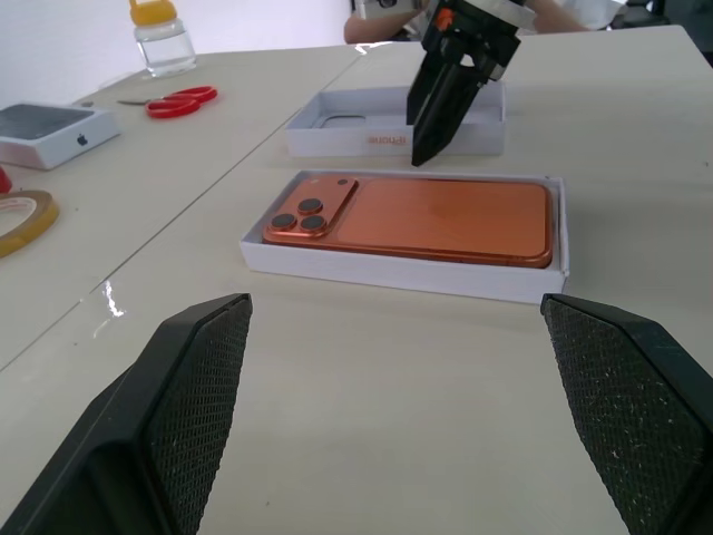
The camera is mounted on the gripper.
1. camera to the spot at pixel column 375, row 46 distance pls
a) 25.3 inches
b) 13.7 inches
c) 7.4 inches
d) 4.0 inches
a
2. How far away from the viewer does the spot at pixel column 510, row 196 sit?
a) 9.7 inches
b) 19.6 inches
a
3. Which one is farther, camera-wise: the spot at pixel column 577, row 328 or the spot at pixel column 166, row 39?
a) the spot at pixel column 166, row 39
b) the spot at pixel column 577, row 328
a
